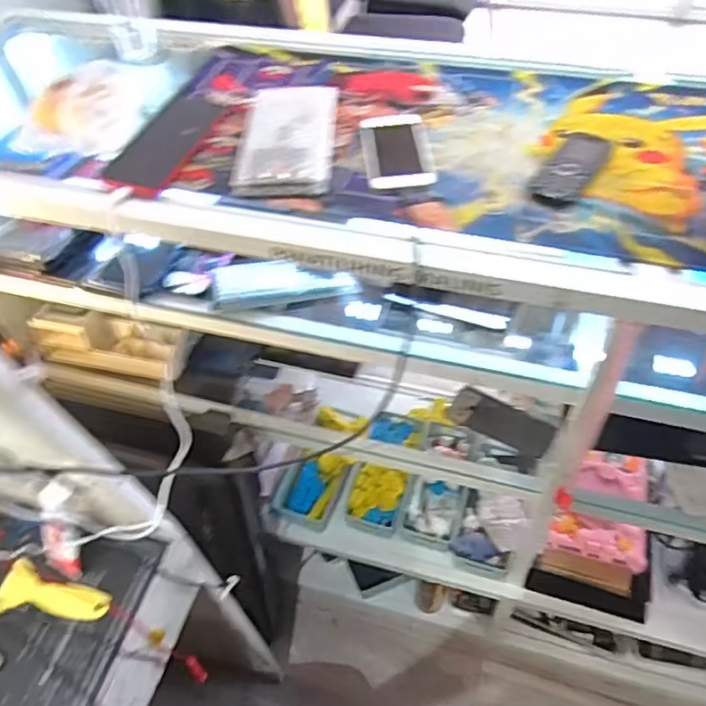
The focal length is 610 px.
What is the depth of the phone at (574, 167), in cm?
58.3
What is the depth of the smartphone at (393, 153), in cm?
61.4
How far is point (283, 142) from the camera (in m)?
0.622
